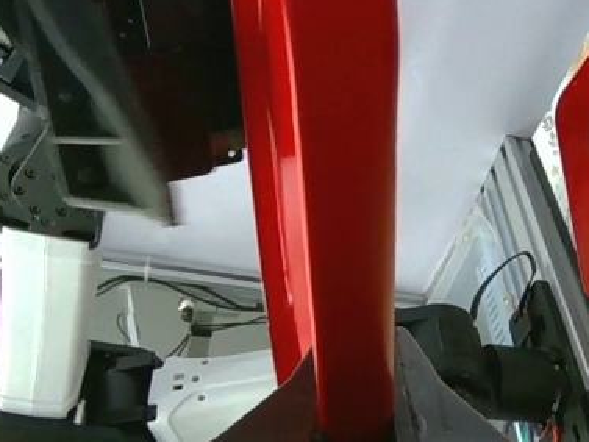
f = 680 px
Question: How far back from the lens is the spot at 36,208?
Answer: From the lens, the spot at 36,208 is about 38.2 cm away.

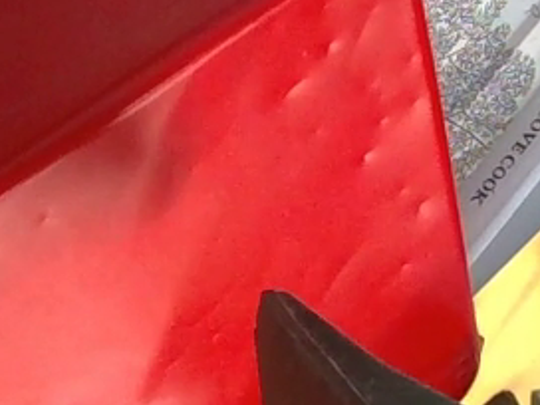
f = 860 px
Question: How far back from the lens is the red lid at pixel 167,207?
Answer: From the lens, the red lid at pixel 167,207 is about 15.8 cm away.

